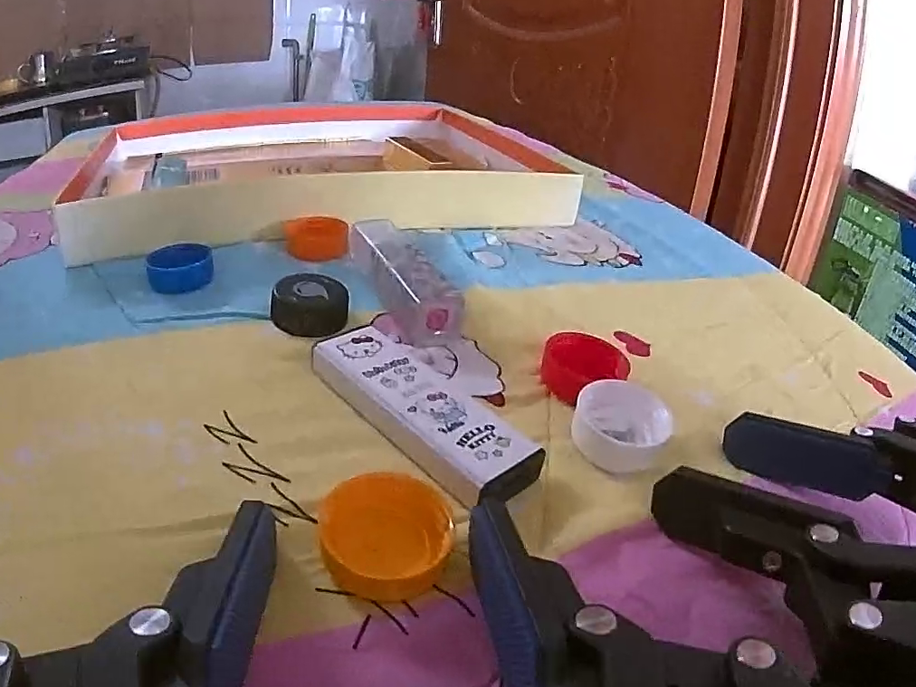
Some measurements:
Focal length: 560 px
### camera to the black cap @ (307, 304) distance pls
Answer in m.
That's 0.200 m.

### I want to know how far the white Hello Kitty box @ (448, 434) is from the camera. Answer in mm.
Its depth is about 146 mm.

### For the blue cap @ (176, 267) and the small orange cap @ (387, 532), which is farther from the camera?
The blue cap is farther.

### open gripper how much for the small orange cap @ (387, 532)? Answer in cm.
I'd estimate 3.0 cm.

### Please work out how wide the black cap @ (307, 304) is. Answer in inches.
Probably around 1.1 in.

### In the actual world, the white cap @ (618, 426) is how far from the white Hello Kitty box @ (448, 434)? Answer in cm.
I get 5.7 cm.

